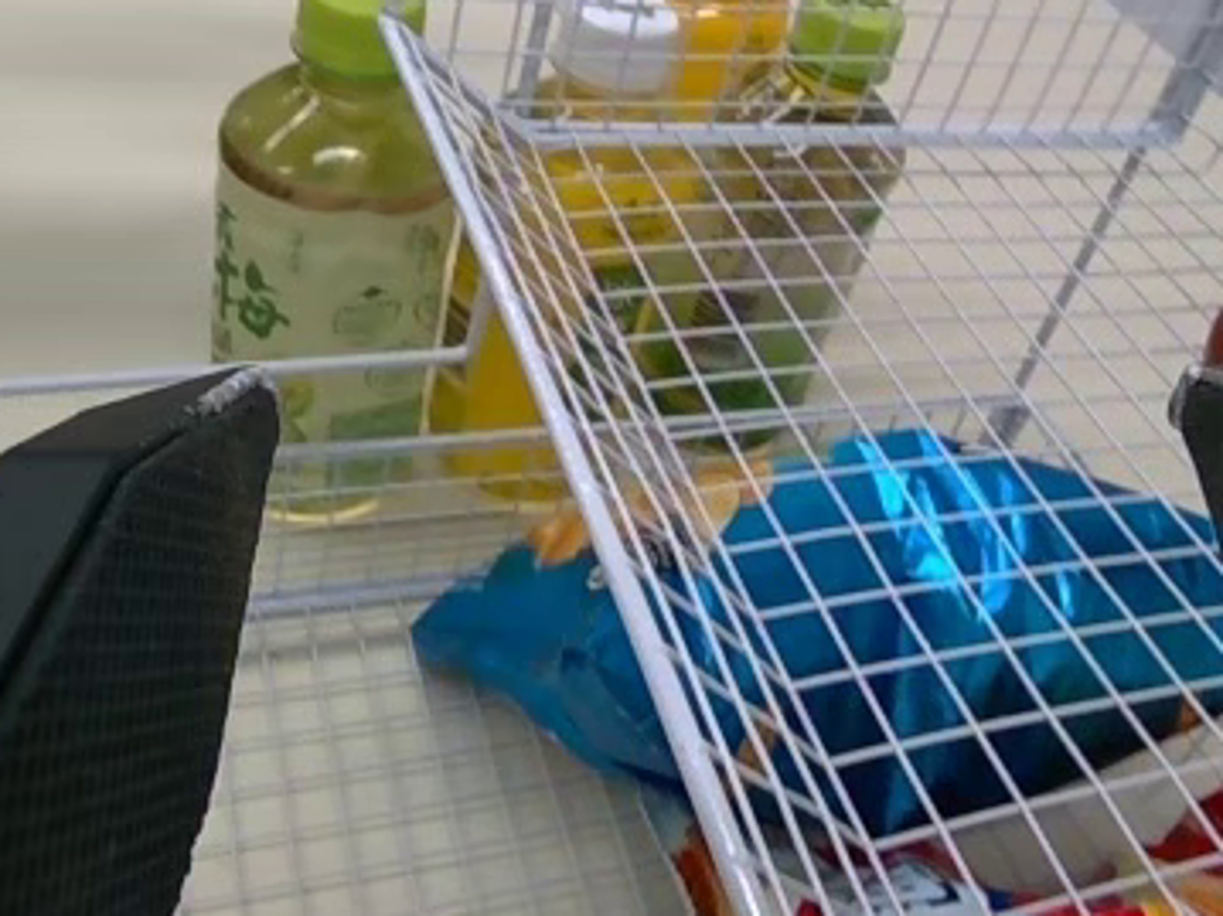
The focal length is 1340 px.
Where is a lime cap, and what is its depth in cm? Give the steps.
Location: (846, 32)
Opposite edges: (794, 14), (897, 49)
Apparent size = sqrt((897 - 794)**2 + (49 - 14)**2) = 109 px
Real size ~ 2.9 cm
Depth = focal length * real size / apparent size = 1340 * 2.9 / 109 = 35.7 cm
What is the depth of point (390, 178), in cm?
30.7
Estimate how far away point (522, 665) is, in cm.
27.7
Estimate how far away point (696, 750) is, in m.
0.130
